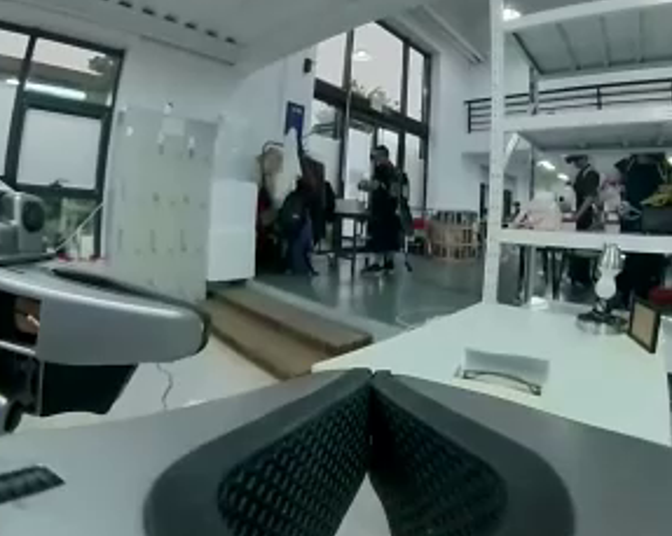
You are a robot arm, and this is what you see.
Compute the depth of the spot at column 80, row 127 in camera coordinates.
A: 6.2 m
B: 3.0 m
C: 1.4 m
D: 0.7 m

B

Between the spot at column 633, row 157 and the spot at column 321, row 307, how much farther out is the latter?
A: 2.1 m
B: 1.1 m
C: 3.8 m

B

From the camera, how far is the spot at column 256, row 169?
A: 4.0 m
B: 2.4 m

A

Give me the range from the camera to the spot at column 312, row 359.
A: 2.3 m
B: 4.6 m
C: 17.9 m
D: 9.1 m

A

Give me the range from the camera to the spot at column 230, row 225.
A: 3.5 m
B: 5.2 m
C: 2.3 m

A

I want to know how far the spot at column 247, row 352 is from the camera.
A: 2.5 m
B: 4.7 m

A

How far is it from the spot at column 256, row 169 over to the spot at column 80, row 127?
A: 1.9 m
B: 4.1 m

A

